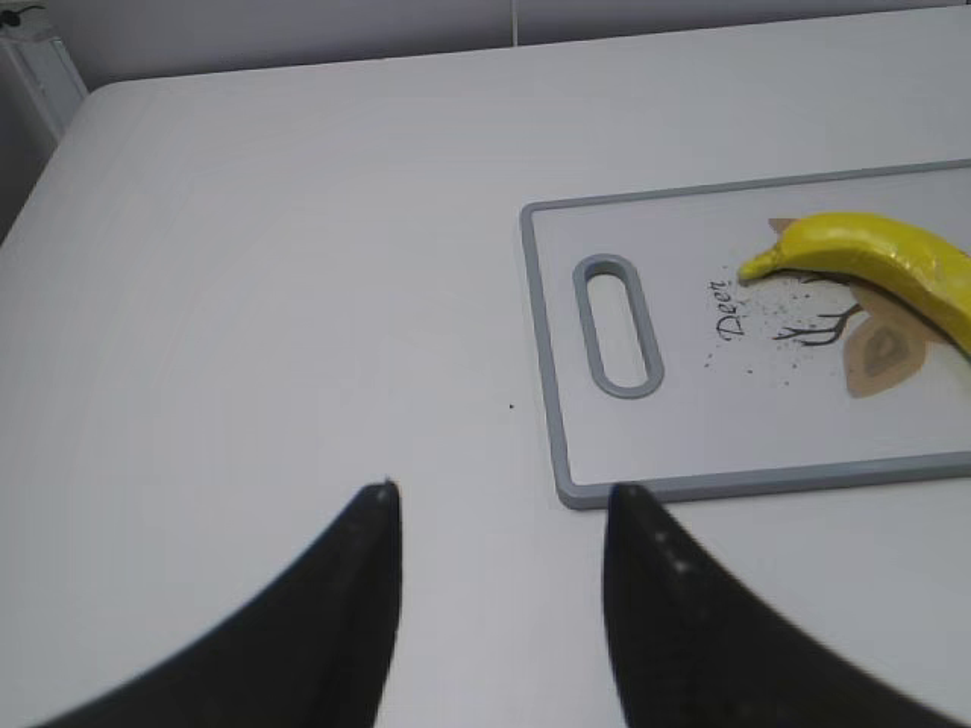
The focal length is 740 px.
Operator: Which way is the board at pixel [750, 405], left or right of the gripper jaws? Reply in plain English.
Robot: From what I can see, right.
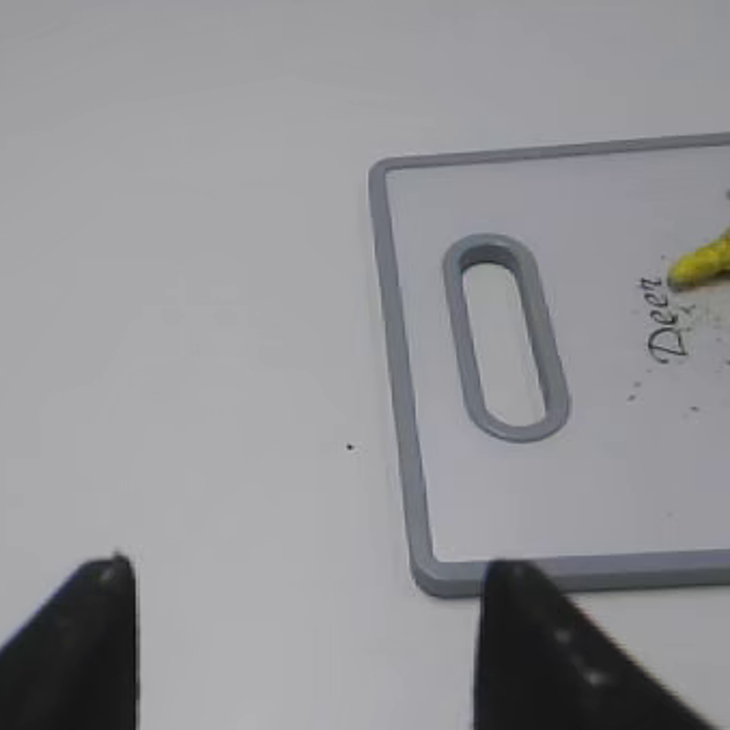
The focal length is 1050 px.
Operator: Which way is the handle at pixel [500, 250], left or right of the gripper jaws? Reply in plain English.
Robot: From what I can see, right.
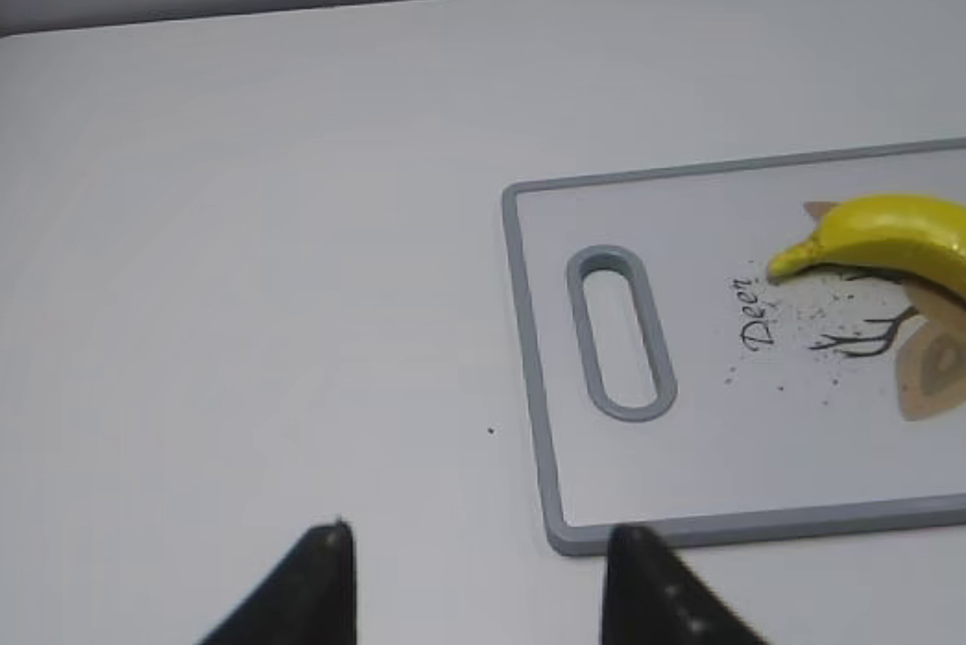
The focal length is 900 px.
Operator: Which way is the handle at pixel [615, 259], left or right of the gripper jaws? Reply in plain English.
Robot: From what I can see, right.
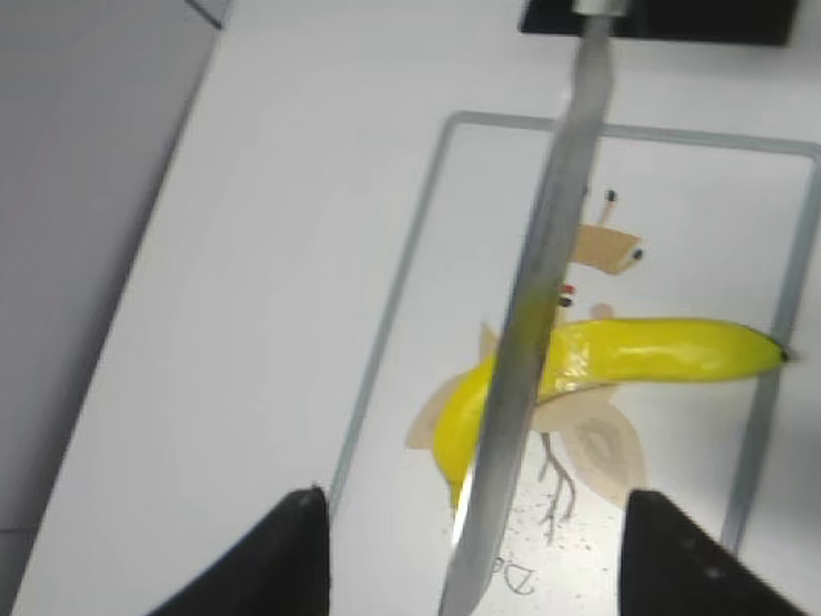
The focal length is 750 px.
Operator: Which way is the banana, left or right of the gripper jaws? Reply in plain English.
Robot: From what I can see, right.
